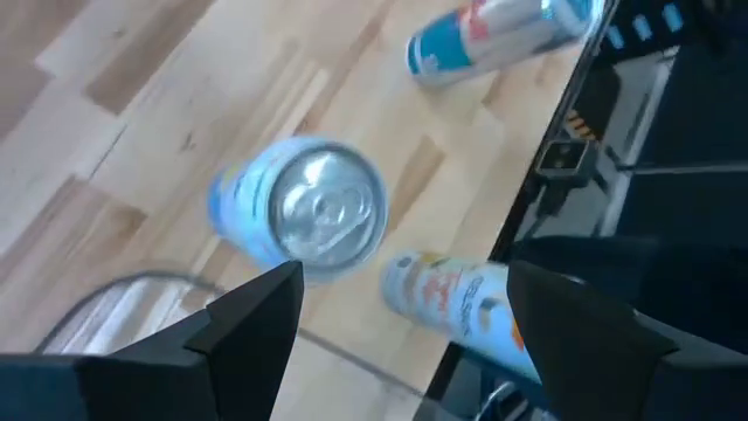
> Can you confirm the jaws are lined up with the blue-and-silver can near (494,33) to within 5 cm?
no
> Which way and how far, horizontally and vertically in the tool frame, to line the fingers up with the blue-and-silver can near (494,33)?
0.066 m right, 0.082 m up
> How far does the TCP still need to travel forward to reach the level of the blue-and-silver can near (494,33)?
roughly 0.174 m
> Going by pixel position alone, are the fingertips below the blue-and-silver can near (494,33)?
yes
